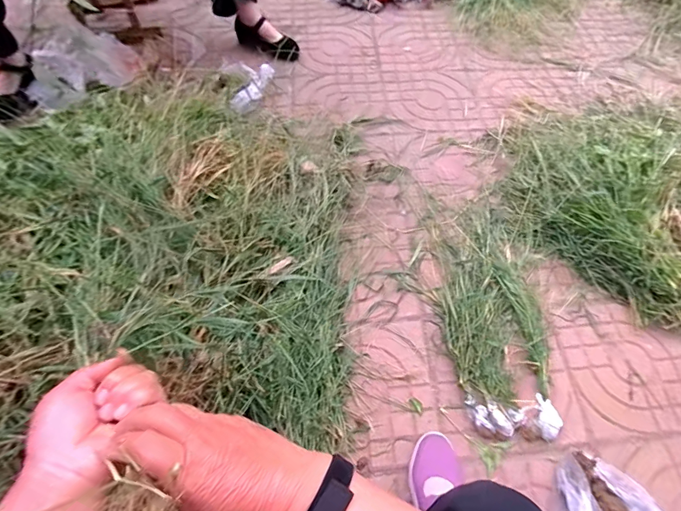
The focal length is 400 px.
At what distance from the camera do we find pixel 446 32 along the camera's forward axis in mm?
1528

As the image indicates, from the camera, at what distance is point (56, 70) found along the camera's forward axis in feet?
4.485

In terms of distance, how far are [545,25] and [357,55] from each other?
31.79 inches

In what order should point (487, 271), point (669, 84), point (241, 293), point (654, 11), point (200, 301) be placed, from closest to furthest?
point (200, 301) < point (241, 293) < point (487, 271) < point (669, 84) < point (654, 11)

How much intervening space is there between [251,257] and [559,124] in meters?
0.994

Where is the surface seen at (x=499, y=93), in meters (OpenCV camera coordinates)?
(0.563, -0.573, 1.346)

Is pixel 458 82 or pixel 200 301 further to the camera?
pixel 458 82

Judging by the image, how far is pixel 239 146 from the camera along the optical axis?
0.977m

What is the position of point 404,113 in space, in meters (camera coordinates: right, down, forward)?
(0.216, -0.470, 1.295)

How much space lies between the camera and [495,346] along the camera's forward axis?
0.860 meters

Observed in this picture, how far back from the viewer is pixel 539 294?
95.3 cm

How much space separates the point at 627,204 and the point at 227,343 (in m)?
0.981

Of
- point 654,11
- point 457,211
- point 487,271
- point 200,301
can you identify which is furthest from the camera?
point 654,11

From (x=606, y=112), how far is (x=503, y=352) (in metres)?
0.906

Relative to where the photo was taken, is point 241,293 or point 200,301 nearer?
point 200,301

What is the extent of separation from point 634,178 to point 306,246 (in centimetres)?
83.9

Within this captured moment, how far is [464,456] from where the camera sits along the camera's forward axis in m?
0.768

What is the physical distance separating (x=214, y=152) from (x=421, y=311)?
597 millimetres

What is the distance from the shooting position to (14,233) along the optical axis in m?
0.766

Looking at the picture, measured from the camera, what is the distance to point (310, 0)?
1.720m

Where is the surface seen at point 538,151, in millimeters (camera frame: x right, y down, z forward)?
(582, -306, 1105)

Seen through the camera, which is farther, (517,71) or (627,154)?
(517,71)

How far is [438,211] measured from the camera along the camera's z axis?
3.523ft
